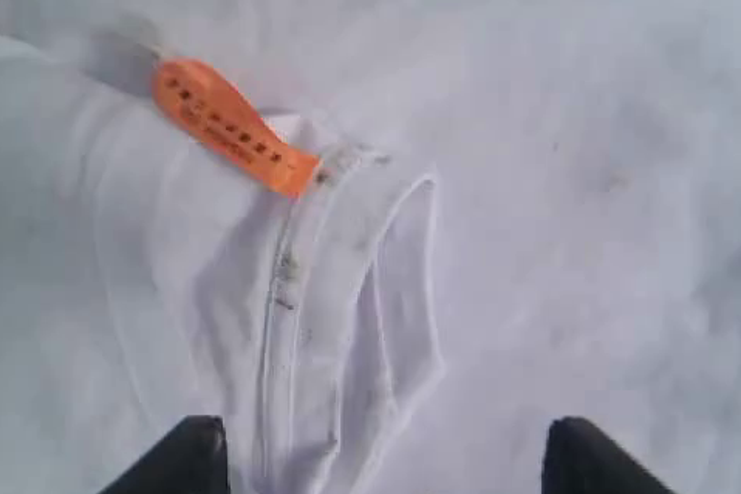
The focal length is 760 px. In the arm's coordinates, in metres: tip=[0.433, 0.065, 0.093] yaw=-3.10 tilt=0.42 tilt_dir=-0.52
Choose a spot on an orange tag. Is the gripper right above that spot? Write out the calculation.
Orange tag: pixel (192, 93)
Spot straight below the gripper: (508, 328)
Error right in the picture ~ -0.096 m
Error up in the picture ~ 0.066 m
Picture right, in the arm's axes = (cos(yaw), sin(yaw)) = (cos(-3.10), sin(-3.10)) = (-0.999, -0.042)
Picture up, in the arm's axes = (-sin(yaw), cos(yaw)) = (0.042, -0.999)
Move = error right * picture right + error up * picture up = -0.096 * (-0.999, -0.042) + 0.066 * (0.042, -0.999) = (0.099, -0.062) m
New position = tip + move = (0.433, 0.065) + (0.099, -0.062) = (0.532, 0.003) m
Length of the move = sqrt(0.099**2 + (-0.062)**2) = 0.117 m
Lined up (within 0.02 m)? 0.117 >= 0.02, so no
